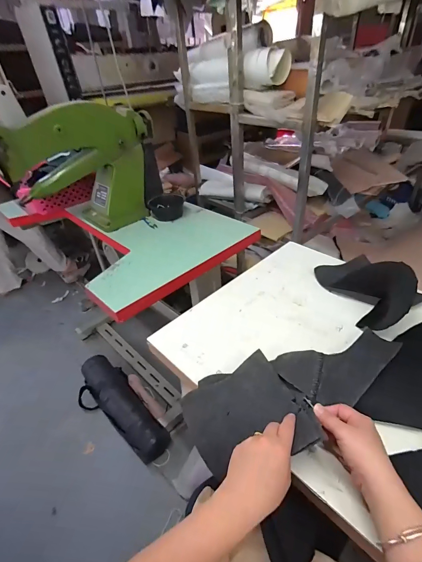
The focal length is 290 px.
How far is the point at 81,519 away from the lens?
1094mm

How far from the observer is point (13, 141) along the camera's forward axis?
0.793 m

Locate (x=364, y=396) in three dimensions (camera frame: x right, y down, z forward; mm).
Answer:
(240, 181, 438)

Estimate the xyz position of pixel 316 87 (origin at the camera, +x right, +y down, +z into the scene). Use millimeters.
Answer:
(327, -594, 905)

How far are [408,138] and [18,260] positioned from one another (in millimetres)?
2623

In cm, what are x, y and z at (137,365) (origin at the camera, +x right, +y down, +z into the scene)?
(-34.2, 40.2, 139.9)

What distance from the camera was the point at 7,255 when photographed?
192.6 cm

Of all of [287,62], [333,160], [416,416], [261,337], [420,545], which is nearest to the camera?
[420,545]

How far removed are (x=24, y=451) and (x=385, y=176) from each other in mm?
2101

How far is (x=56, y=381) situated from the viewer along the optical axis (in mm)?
1436

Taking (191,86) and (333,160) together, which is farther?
(333,160)

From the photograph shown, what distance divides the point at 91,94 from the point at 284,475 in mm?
2220

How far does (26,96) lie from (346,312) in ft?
8.233

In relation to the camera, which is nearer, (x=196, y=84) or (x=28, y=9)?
(x=196, y=84)

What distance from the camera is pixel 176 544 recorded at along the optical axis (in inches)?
12.16

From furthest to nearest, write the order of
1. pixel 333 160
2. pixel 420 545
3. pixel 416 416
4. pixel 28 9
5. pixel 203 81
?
1. pixel 28 9
2. pixel 333 160
3. pixel 203 81
4. pixel 416 416
5. pixel 420 545

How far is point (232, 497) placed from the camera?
1.085 ft

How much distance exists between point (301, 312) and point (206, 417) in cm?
31.2

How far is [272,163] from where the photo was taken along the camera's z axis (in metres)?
1.457

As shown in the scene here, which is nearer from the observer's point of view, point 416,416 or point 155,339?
point 416,416

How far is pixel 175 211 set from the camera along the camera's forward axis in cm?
108.5

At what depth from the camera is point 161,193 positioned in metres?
1.112

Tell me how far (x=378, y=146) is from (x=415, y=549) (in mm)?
2085
